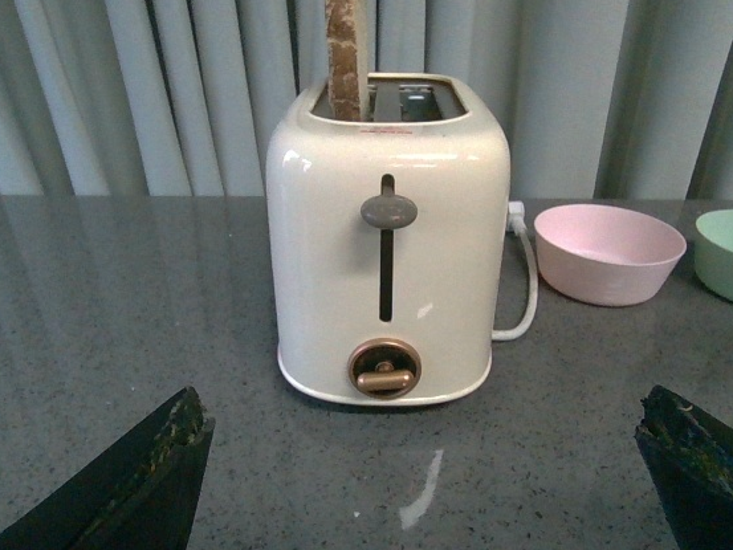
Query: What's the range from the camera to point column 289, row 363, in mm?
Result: That's 304 mm.
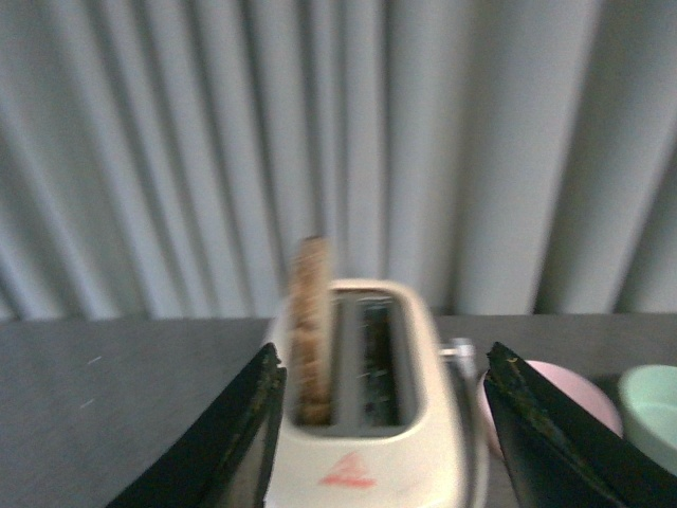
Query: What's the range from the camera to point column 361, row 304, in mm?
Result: That's 406 mm.
